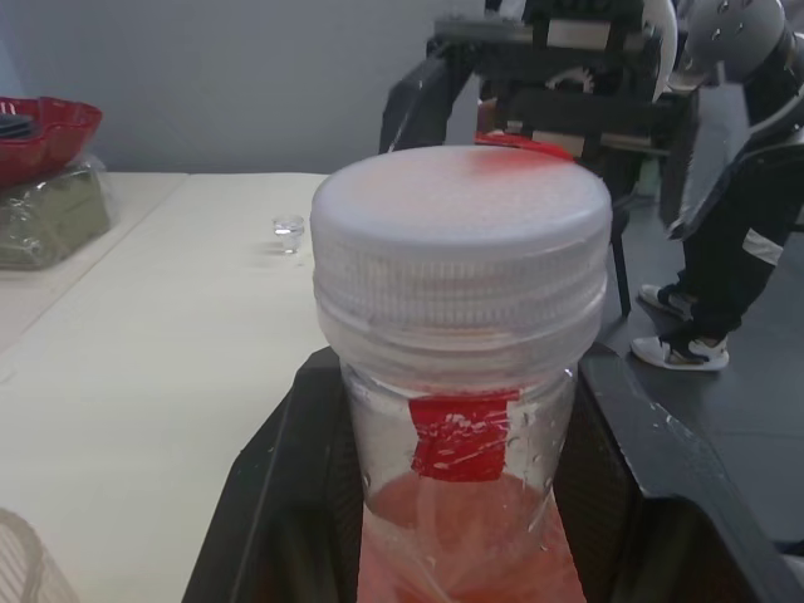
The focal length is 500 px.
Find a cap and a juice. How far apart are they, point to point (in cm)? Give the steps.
Cap: at (479, 275), depth ≈ 5.1 cm
Juice: at (442, 543), depth ≈ 7.5 cm
Gap in the image plane ≈ 3.9 cm
Depth gap = 7.5 - 5.1 = 2.4 cm
Total distance = √(gap in the image plane² + depth gap²) = √(3.9² + 2.4²) = 4.6 cm
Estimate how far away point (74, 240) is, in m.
0.449
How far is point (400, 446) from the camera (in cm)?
6.5
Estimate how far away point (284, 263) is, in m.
0.447
